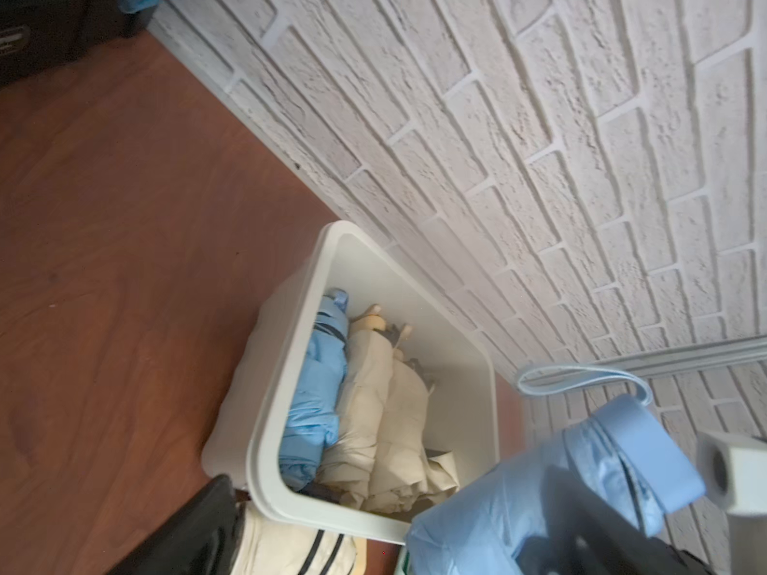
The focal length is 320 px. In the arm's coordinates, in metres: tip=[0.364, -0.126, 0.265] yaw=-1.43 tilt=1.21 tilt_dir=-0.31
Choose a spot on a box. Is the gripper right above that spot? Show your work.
Box: at (289, 371)
Going straight down, the gripper lands at: (130, 494)
Offset right in the image ~ 0.024 m
Offset up in the image ~ 0.061 m
Image right, in the arm's axes = (cos(yaw), sin(yaw)) = (cos(-1.43), sin(-1.43)) = (0.140, -0.990)
Image up, in the arm's axes = (-sin(yaw), cos(yaw)) = (0.990, 0.140)
Move = offset right * image right + offset up * image up = 0.024 * (0.140, -0.990) + 0.061 * (0.990, 0.140) = (0.064, -0.015) m
Target = tip + move = (0.364, -0.126) + (0.064, -0.015) = (0.428, -0.141) m
Length of the move = sqrt(0.064**2 + (-0.015)**2) = 0.066 m
Lined up (within 0.02 m)? 0.066 >= 0.02, so no
